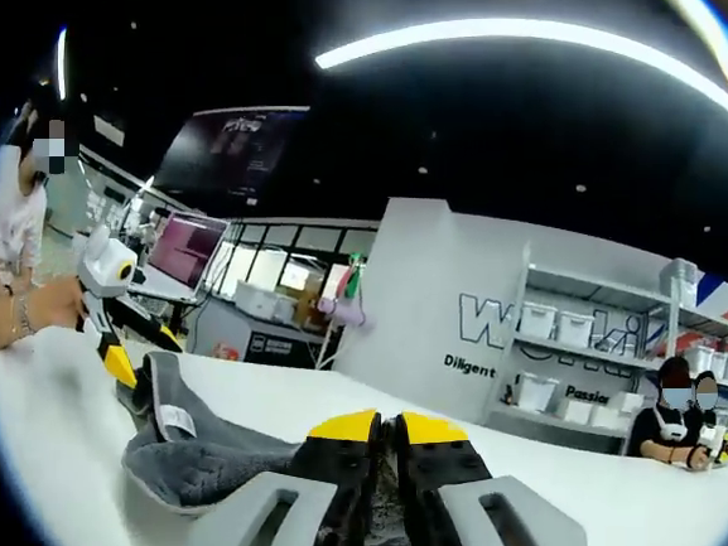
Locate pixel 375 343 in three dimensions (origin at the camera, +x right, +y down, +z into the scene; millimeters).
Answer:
(116, 738, 2723)

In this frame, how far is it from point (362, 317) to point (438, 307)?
0.803 m

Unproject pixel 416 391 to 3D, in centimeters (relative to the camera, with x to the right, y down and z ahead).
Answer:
(52.5, 119.2, 246.3)

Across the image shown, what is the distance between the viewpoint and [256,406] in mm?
458

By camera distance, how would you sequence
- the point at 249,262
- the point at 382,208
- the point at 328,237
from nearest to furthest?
the point at 382,208 → the point at 328,237 → the point at 249,262

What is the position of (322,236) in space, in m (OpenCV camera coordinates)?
(-0.715, -0.630, 4.525)

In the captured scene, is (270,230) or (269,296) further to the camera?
(270,230)

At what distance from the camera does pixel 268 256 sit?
201.12 inches

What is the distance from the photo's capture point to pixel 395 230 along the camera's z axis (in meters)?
3.087

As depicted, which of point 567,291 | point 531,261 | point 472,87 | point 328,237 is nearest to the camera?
point 472,87

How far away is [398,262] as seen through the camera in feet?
9.643

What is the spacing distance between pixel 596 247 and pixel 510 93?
1885 millimetres

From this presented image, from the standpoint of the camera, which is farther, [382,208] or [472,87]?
[382,208]

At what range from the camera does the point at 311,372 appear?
94.9 cm

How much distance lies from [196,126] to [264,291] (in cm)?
169.1

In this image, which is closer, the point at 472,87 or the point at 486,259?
the point at 472,87

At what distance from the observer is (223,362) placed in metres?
0.644

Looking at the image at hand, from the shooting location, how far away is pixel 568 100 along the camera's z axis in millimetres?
1179

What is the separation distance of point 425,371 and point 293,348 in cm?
133.7

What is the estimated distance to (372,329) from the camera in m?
2.781

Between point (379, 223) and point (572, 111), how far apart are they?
122.71 inches

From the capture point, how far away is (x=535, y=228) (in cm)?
250.4

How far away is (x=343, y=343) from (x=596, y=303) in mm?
2748
